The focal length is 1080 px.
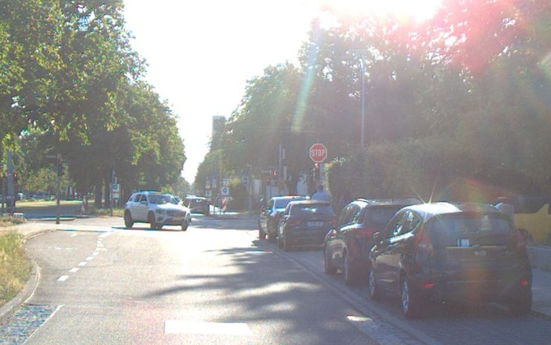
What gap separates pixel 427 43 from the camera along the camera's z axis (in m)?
51.3

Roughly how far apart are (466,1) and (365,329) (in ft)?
76.9

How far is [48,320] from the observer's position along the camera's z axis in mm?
13170

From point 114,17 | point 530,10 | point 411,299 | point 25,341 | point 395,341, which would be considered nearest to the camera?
point 25,341

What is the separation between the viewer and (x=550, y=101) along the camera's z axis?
31.0m

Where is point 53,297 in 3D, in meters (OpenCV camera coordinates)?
(-3.37, 1.81, 16.18)

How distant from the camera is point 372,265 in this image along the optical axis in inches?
677

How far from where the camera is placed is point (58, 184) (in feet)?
173

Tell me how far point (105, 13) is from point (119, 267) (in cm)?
2463

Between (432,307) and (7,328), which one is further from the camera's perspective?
(432,307)

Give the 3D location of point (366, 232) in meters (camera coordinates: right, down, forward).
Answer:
(1.58, 1.00, 18.97)

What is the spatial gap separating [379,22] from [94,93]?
14.0 metres

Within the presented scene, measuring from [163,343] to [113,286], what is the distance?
23.3 ft

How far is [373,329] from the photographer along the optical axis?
1352 centimetres

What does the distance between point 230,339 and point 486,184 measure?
21.7 m

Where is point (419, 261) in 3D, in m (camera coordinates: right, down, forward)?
(1.86, 1.10, 14.08)

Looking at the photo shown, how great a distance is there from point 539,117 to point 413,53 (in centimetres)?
1761

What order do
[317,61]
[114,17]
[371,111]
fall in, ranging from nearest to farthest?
[114,17] → [371,111] → [317,61]

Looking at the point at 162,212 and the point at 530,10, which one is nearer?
the point at 530,10

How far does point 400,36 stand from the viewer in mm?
49677

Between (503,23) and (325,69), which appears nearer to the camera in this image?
(503,23)

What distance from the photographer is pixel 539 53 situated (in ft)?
96.1

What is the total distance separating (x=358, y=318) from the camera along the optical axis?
14838 mm
